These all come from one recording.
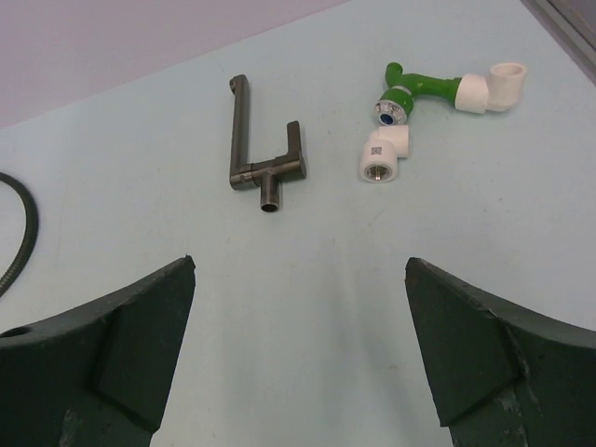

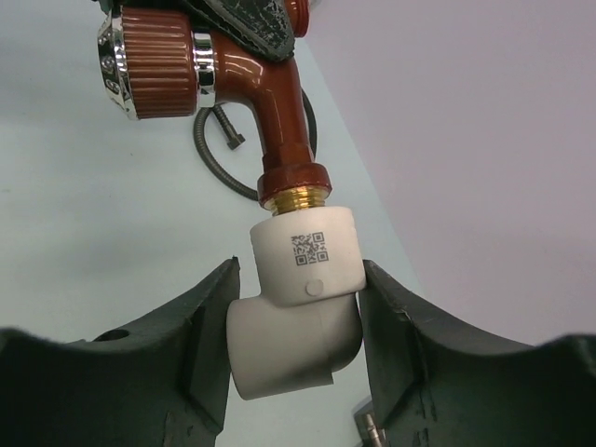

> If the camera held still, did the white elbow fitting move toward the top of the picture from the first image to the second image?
no
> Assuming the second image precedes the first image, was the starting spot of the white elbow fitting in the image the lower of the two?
yes
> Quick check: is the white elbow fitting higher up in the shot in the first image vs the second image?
yes
